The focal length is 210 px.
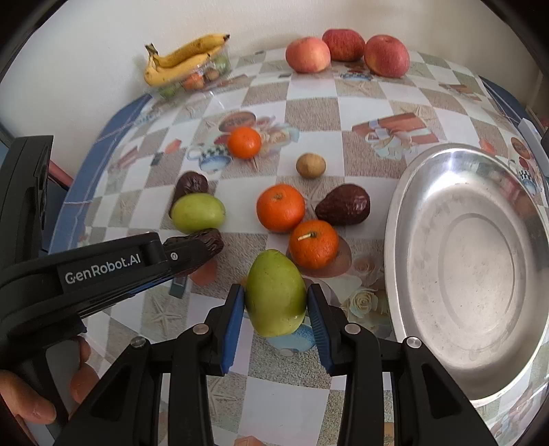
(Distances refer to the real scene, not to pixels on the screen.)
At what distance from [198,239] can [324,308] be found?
102mm

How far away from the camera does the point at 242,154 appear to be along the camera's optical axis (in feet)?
0.697

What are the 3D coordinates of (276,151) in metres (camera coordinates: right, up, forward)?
(0.003, 0.094, 0.222)

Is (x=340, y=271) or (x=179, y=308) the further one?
(x=179, y=308)

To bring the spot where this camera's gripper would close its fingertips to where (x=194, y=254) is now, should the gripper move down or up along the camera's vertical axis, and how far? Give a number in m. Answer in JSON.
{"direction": "up", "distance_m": 0.023}

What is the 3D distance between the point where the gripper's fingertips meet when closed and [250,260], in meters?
0.061

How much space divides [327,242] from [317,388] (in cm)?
11.6

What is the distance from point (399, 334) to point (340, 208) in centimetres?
10.0

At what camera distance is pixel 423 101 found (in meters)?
0.190

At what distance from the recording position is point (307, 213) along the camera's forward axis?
188 mm

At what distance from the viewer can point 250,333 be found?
0.529 feet

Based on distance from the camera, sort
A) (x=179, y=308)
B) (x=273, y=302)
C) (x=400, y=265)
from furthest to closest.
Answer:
(x=179, y=308) → (x=400, y=265) → (x=273, y=302)

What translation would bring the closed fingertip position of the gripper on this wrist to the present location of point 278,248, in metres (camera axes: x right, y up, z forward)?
(0.003, 0.025, 0.053)

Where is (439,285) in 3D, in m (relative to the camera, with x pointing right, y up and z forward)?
(0.140, -0.042, 0.133)

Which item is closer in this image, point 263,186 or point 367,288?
point 367,288

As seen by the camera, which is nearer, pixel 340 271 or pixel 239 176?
pixel 340 271

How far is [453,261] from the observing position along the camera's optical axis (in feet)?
0.443

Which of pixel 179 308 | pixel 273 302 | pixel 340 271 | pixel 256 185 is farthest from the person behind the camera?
pixel 256 185

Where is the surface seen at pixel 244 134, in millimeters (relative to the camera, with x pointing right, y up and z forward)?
(-31, 107, 203)

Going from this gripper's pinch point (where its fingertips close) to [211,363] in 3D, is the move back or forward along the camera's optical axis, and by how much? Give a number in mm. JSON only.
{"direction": "back", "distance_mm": 66}

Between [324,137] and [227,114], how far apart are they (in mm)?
154

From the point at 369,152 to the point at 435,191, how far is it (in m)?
0.080

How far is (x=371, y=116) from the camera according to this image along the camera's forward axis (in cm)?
20.3

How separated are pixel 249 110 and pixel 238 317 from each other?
269 millimetres

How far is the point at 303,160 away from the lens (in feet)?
0.599

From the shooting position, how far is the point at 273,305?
11.2 cm

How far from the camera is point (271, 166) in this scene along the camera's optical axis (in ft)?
0.710
